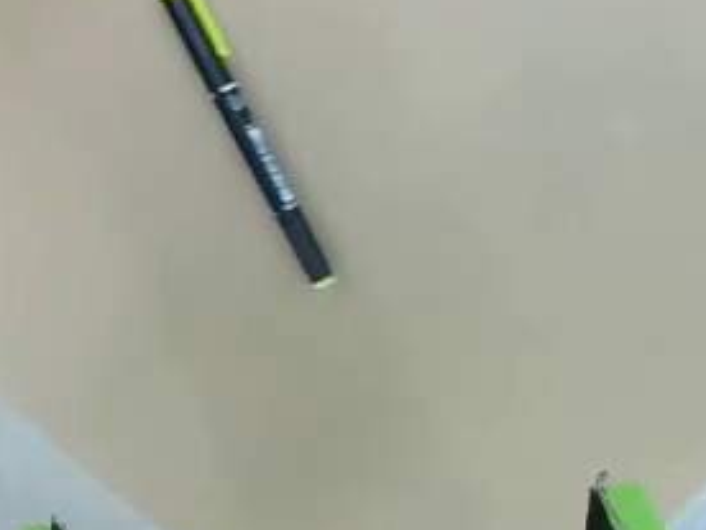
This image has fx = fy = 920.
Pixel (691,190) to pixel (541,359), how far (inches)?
They're about 3.8 inches apart.
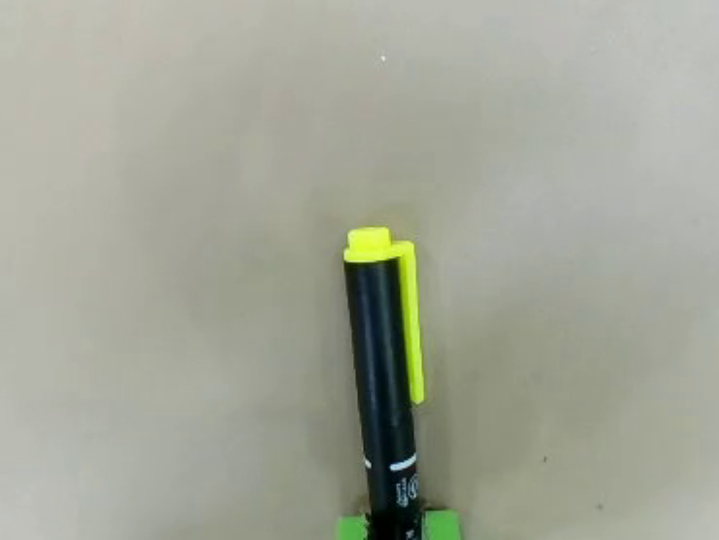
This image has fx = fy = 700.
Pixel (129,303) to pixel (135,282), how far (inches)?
They're about 0.2 inches apart.
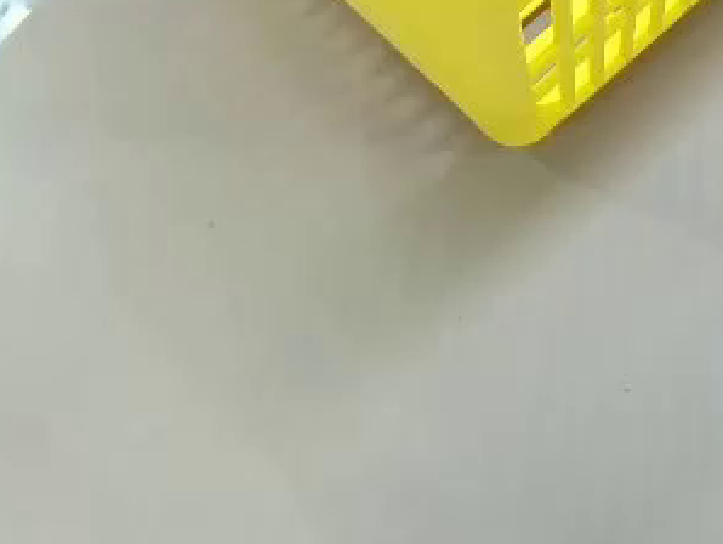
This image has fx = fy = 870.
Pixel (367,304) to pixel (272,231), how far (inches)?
They're about 1.7 inches apart.
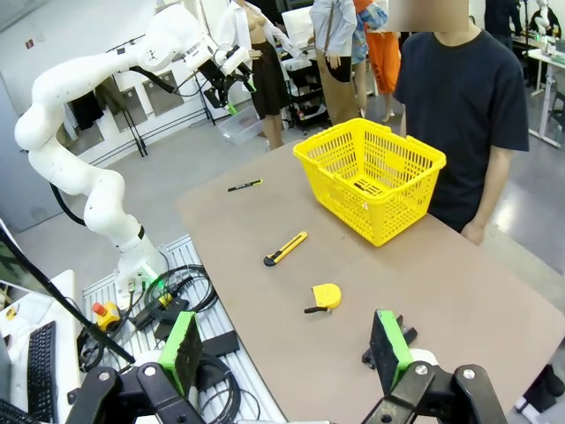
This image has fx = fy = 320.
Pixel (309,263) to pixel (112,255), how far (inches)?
They're about 87.6 inches apart.
